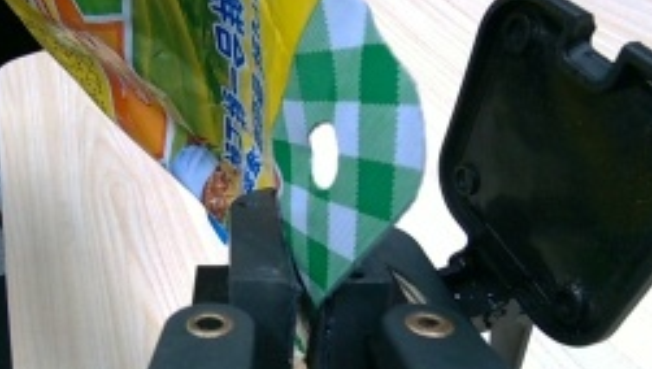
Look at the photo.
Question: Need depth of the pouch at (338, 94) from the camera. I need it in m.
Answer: About 0.078 m

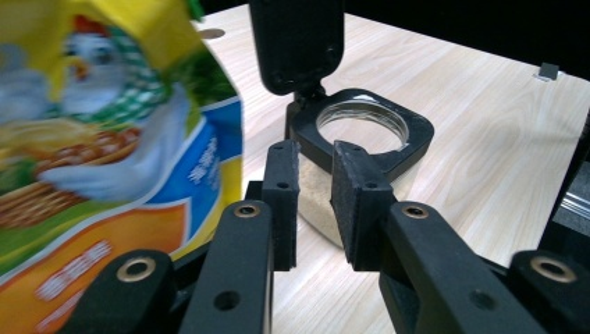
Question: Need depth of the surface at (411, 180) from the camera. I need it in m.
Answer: About 0.204 m

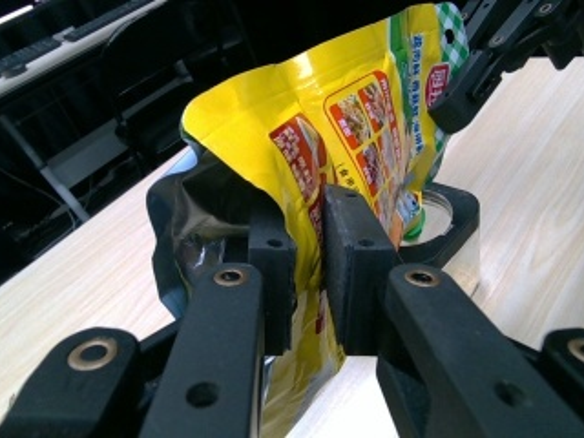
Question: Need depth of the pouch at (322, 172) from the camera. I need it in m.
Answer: About 0.121 m

